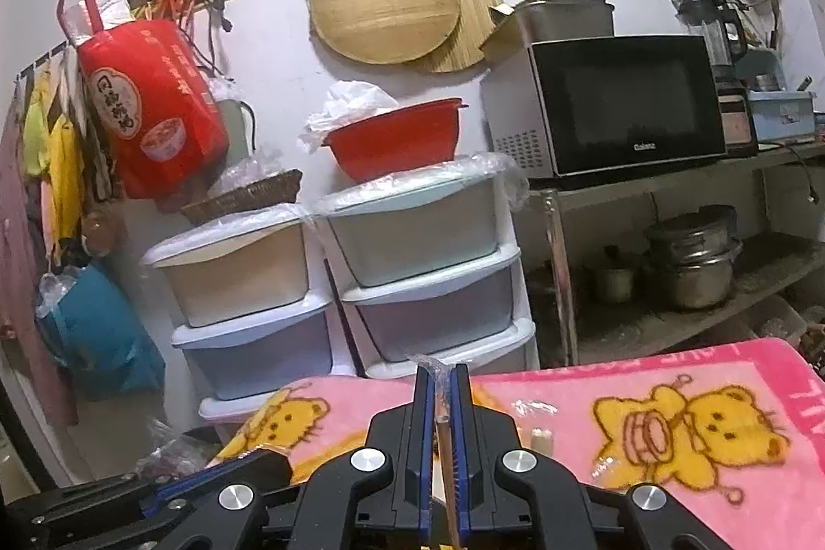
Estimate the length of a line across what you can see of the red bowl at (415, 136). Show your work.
True size ~ 24.1 cm
Edge pixels: (334, 157), (458, 125)
Size in the image = sqrt((458 - 334)**2 + (157 - 125)**2) = 128 px
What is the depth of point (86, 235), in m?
0.75
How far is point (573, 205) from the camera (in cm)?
71.4
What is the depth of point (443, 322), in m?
0.79
